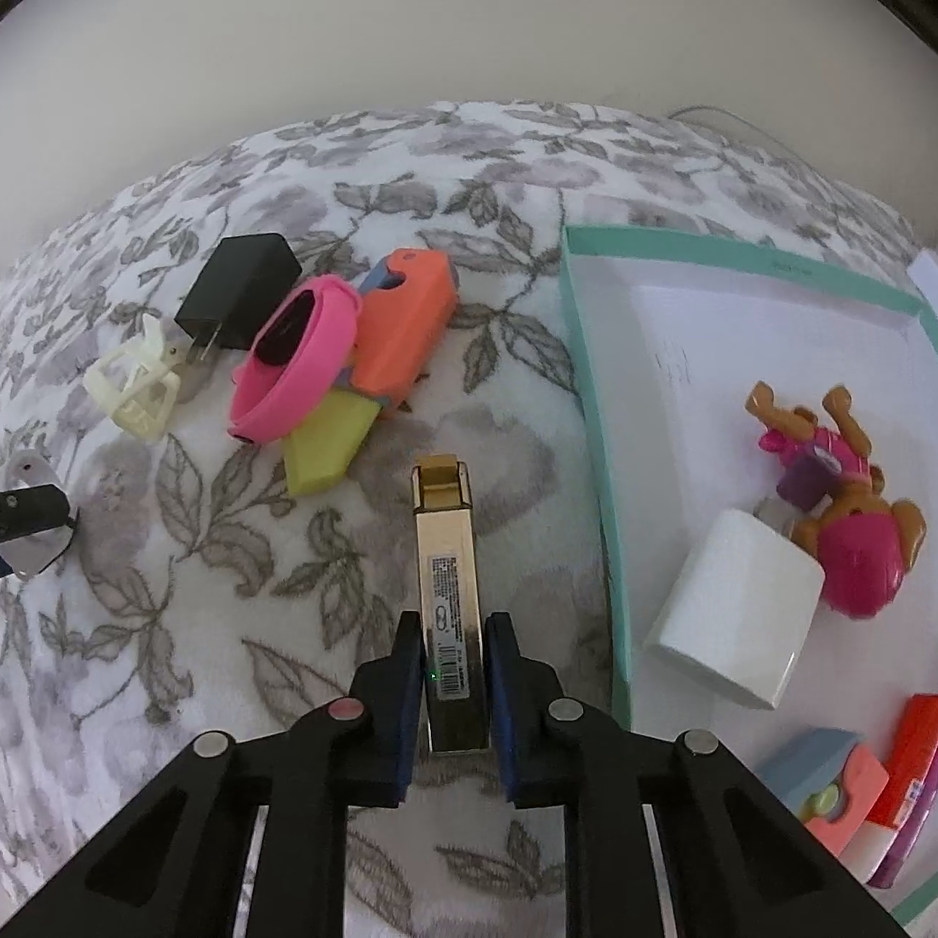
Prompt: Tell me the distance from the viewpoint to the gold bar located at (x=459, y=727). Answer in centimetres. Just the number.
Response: 10.1

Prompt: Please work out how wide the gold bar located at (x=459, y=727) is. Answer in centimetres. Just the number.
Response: 1.4

